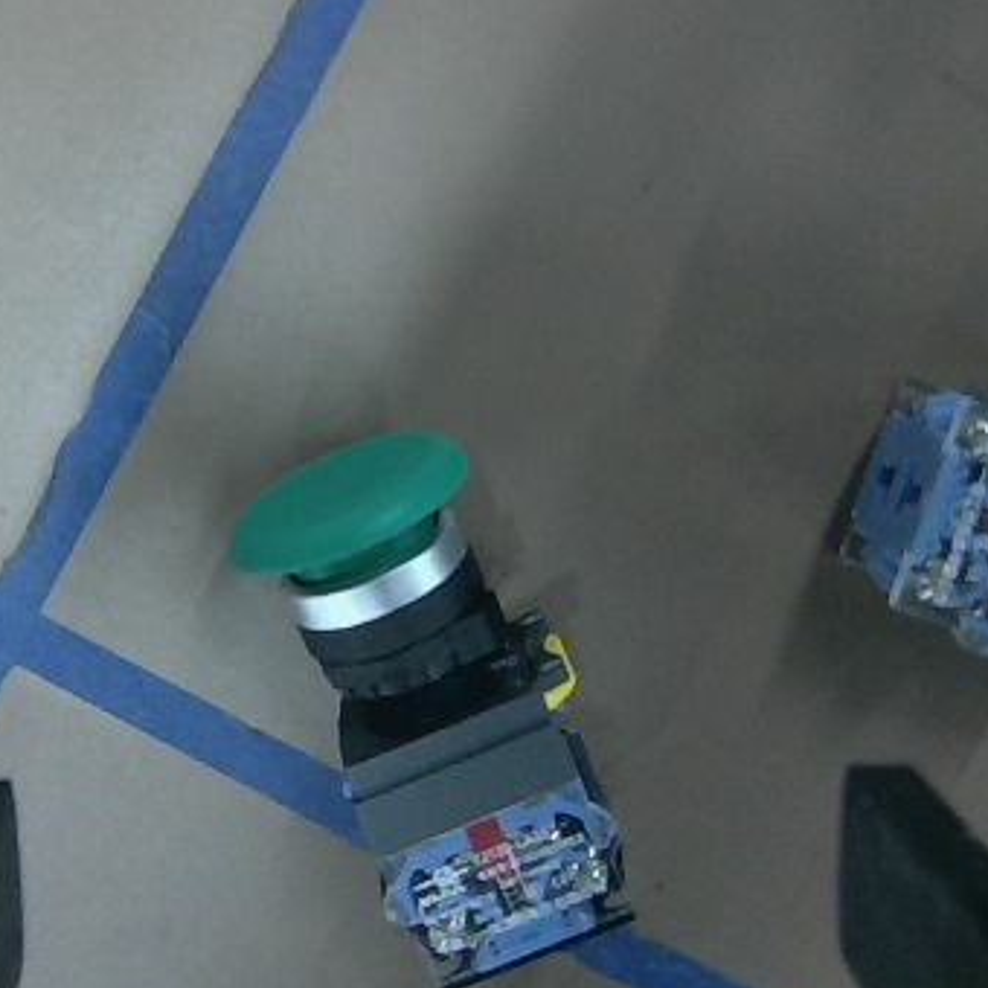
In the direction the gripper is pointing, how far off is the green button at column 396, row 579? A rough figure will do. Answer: Estimated 4 centimeters.
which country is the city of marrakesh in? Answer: morocco
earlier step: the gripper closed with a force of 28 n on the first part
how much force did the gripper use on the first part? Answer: 28 n
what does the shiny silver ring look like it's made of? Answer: metal
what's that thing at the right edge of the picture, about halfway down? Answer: it's a blue block with metal screw terminals, partly cut off by the edge.
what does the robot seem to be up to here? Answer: handling push button switch parts
